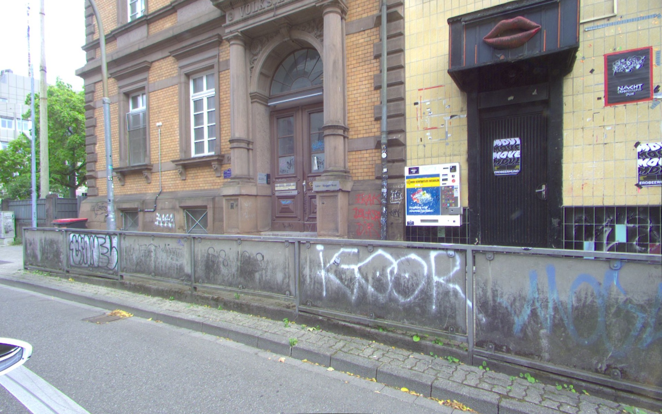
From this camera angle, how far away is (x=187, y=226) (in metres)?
9.49

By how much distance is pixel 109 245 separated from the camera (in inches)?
259

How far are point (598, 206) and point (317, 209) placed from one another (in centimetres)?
472

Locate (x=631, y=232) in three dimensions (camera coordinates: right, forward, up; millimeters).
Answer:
(4283, 4834, -266)

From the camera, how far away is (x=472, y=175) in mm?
5953

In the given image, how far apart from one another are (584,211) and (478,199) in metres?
1.51

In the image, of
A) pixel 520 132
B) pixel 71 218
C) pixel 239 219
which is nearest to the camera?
pixel 520 132

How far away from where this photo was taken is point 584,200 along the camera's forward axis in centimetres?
524

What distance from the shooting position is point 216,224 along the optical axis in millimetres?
8725

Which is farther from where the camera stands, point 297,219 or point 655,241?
point 297,219

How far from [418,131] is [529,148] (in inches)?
74.0

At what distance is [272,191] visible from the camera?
8761mm

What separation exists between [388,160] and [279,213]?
3390 mm

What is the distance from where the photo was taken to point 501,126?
5.89 metres

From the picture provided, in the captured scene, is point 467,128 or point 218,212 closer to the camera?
point 467,128

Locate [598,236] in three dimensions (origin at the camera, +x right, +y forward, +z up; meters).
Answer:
(3.98, 5.05, -0.33)

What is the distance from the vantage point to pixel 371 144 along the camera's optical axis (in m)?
6.86

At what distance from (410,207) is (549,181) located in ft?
7.33

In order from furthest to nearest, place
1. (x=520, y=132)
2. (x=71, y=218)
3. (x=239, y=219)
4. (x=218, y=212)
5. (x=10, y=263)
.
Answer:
(x=71, y=218) > (x=10, y=263) > (x=218, y=212) > (x=239, y=219) > (x=520, y=132)

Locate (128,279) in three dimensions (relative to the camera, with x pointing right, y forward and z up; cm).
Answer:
(-387, 645, -121)

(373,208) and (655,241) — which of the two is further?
(373,208)

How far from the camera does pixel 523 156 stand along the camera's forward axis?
5761mm

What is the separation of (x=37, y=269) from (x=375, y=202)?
8138 mm
